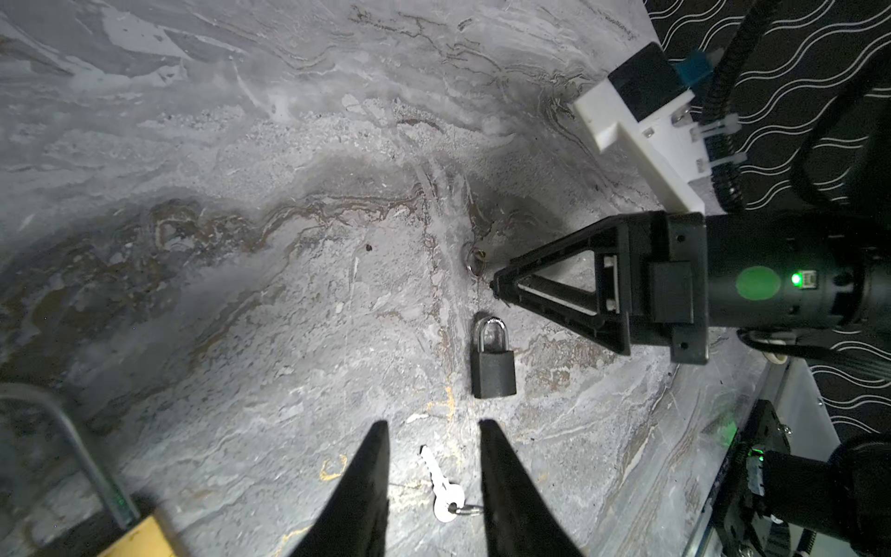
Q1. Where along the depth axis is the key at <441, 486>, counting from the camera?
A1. About 19.1 cm.

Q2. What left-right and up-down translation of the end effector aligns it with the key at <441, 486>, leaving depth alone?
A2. 0.4 cm right, then 11.3 cm down.

